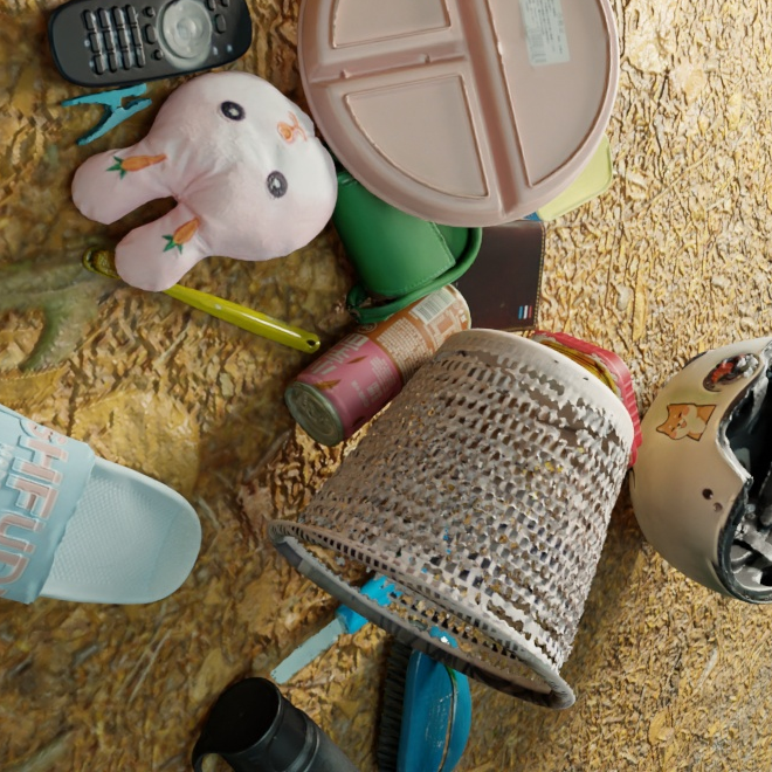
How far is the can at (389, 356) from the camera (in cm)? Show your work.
Opposite edges: (300, 426), (458, 289)
True size ~ 15.2 cm
Size in pixels = sqrt((458 - 300)**2 + (426 - 289)**2) = 209 px
Focal length ~ 1070 px
Distance from the camera = focal length * true size / size in pixels = 1070 * 15.2 / 209 = 77.8 cm
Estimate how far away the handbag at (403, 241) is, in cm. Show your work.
Opposite edges: (357, 180), (358, 322)
True size ~ 10.1 cm
Size in pixels = sqrt((358 - 357)**2 + (322 - 180)**2) = 142 px
Distance from the camera = focal length * true size / size in pixels = 1070 * 10.1 / 142 = 76.1 cm
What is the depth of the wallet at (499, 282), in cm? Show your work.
Opposite edges: (512, 222), (512, 332)
True size ~ 9.0 cm
Size in pixels = 332 - 222 = 110 px
Distance from the camera = focal length * true size / size in pixels = 1070 * 9.0 / 110 = 87.5 cm
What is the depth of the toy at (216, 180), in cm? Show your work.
Opposite edges: (115, 270), (321, 141)
True size ~ 14.7 cm
Size in pixels = sqrt((321 - 115)**2 + (270 - 141)**2) = 243 px
Distance from the camera = focal length * true size / size in pixels = 1070 * 14.7 / 243 = 64.7 cm
